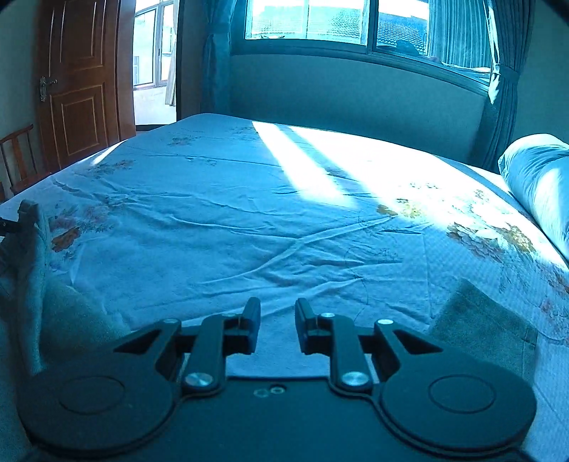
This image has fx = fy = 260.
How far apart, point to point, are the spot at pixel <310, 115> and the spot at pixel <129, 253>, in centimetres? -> From the spot at pixel <310, 115> to the spot at pixel <129, 253> it is 136 cm.
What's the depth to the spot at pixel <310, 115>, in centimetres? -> Looking through the camera, the spot at pixel <310, 115> is about 138 cm away.
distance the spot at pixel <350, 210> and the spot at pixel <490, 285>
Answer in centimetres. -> The distance of the spot at pixel <350, 210> from the spot at pixel <490, 285> is about 25 cm.
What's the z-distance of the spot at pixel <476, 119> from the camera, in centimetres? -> The z-distance from the camera to the spot at pixel <476, 119> is 110 cm.
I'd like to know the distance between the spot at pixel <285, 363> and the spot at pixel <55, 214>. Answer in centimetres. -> The distance of the spot at pixel <285, 363> from the spot at pixel <55, 214> is about 50 cm.
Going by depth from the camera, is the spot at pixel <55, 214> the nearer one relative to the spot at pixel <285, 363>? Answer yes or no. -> no
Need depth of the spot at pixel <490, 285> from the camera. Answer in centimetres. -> The depth of the spot at pixel <490, 285> is 28 cm.
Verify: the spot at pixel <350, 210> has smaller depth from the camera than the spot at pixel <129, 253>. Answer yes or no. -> no
